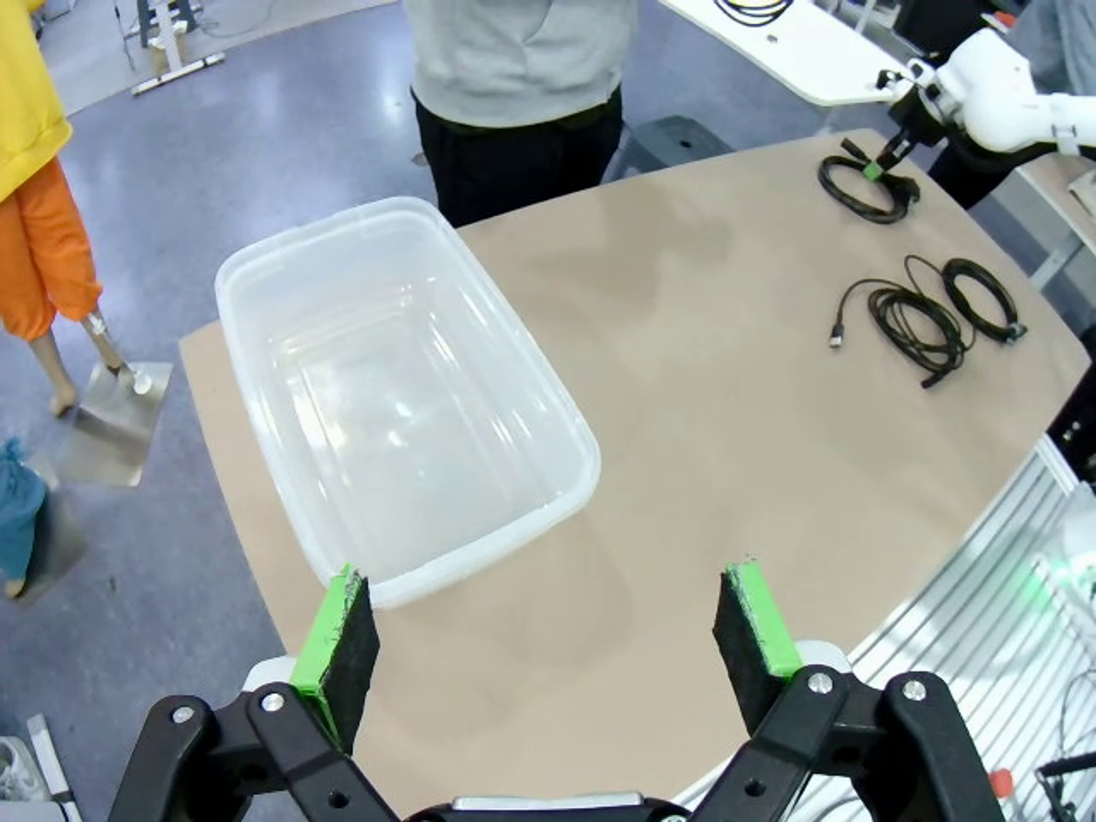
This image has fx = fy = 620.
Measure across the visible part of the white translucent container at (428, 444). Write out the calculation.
Physical size ≈ 21.0 cm
Edges: (264, 451), (530, 337)
Size in the image = √((530 − 264)² + (451 − 337)²) = 289 px
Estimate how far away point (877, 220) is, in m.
0.807
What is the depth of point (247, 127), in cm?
214.3
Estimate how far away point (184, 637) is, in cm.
118.4
